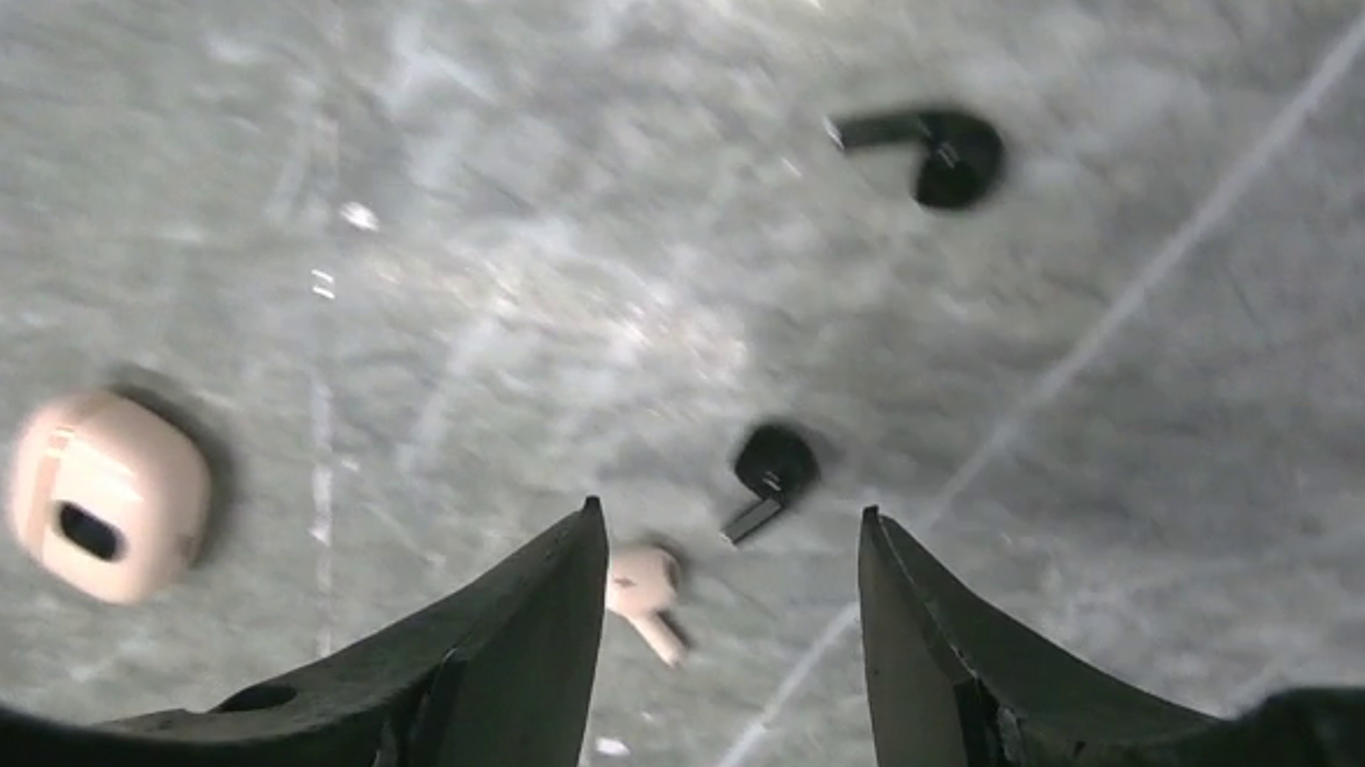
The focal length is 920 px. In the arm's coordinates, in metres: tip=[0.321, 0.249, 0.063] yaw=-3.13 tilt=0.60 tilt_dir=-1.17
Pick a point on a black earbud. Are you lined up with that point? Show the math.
Black earbud: pixel (777, 466)
Where the gripper would land if it went straight down: (794, 439)
Offset right in the image ≈ -0.002 m
Offset up in the image ≈ -0.004 m
Image right, in the arm's axes = (cos(yaw), sin(yaw)) = (cos(-3.13), sin(-3.13)) = (-1.000, -0.012)
Image up, in the arm's axes = (-sin(yaw), cos(yaw)) = (0.012, -1.000)
Move = offset right * image right + offset up * image up = -0.002 * (-1.000, -0.012) + (-0.004) * (0.012, -1.000) = (0.002, 0.004) m
Target = tip + move = (0.321, 0.249) + (0.002, 0.004) = (0.323, 0.253) m
Length of the move = sqrt(0.002^2 + 0.004^2) = 0.004 m
Lined up (within 0.02 m)? 0.004 < 0.02, so yes
